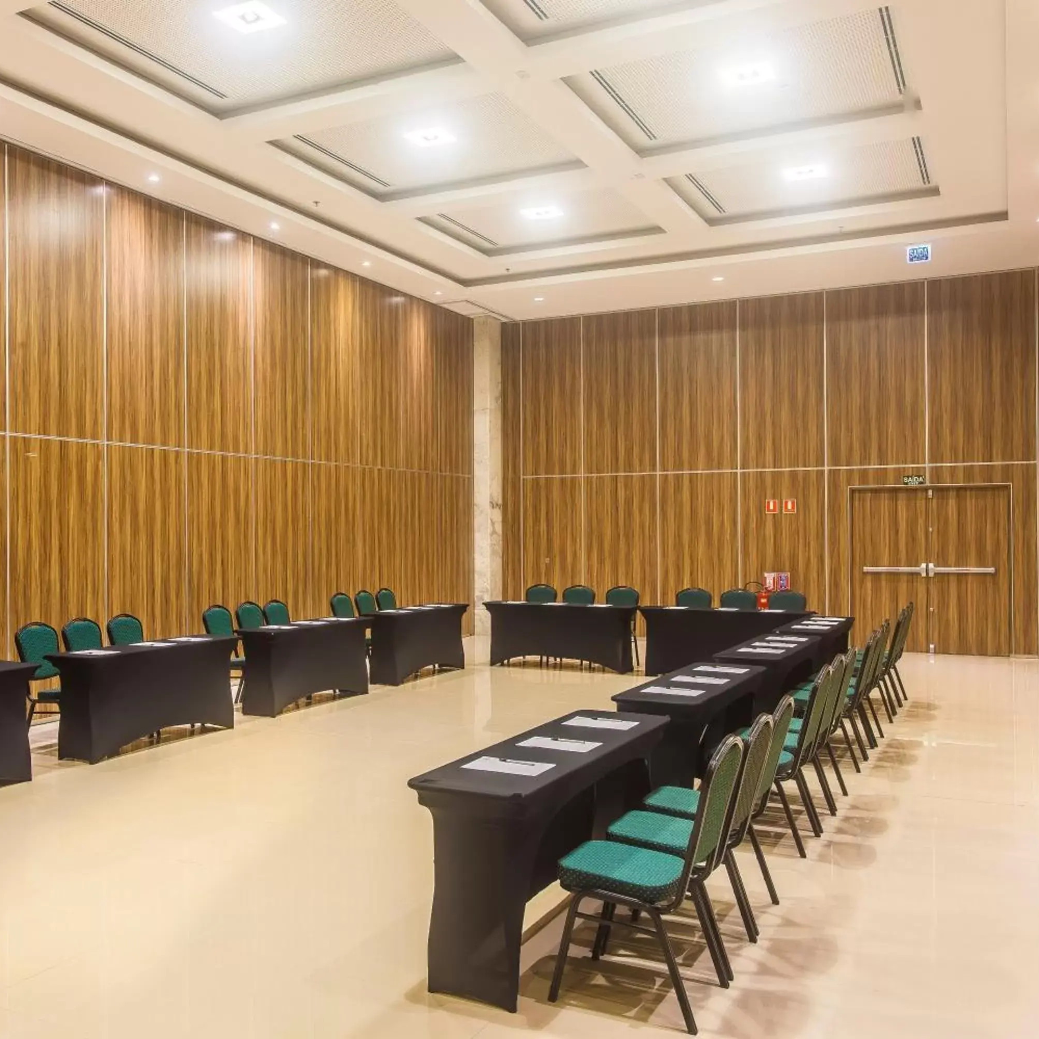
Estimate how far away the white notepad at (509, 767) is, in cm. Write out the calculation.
Opposite edges: (469, 762), (547, 770)
Real span ≈ 28.8 cm
Span in pixels = √((547 − 469)² + (770 − 762)²) = 78 px
Focal length ≈ 1070 px
Distance from the camera = focal length × real span / span in pixels = 1070 × 28.8 / 78 = 395.1 cm
